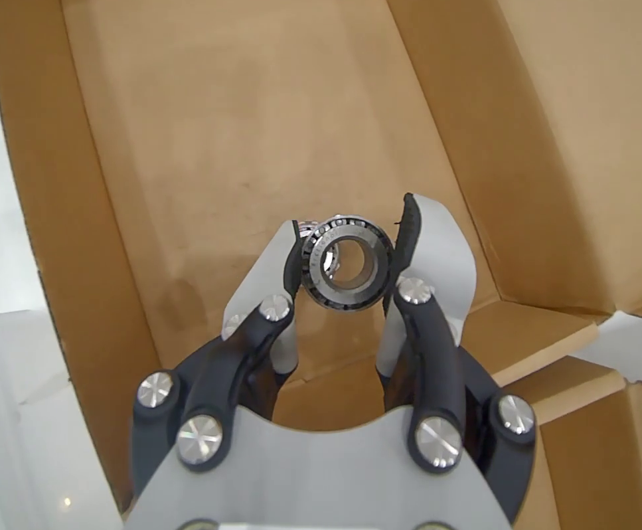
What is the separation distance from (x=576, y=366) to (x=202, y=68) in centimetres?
24.6

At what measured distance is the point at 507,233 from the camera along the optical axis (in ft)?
0.526

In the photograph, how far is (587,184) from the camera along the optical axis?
122 mm

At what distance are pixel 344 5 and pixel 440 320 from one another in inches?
7.89

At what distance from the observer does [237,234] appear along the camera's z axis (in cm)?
17.9

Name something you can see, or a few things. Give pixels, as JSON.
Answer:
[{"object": "bearing", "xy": [348, 268]}]

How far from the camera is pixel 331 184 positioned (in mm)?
180

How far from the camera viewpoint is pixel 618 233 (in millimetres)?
122

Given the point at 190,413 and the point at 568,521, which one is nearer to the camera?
the point at 190,413

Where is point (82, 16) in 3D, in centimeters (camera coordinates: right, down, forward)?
(-14.5, -14.8, 16.8)

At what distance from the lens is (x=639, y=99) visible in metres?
0.113

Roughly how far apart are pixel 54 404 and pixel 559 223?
0.277 metres

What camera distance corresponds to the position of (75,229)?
0.141 metres

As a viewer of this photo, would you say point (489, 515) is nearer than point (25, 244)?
Yes

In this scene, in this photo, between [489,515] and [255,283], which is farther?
[255,283]

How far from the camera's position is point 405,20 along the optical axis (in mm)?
166

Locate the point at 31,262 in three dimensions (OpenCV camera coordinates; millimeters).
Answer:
(-164, -1, 179)

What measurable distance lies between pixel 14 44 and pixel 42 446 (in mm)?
209
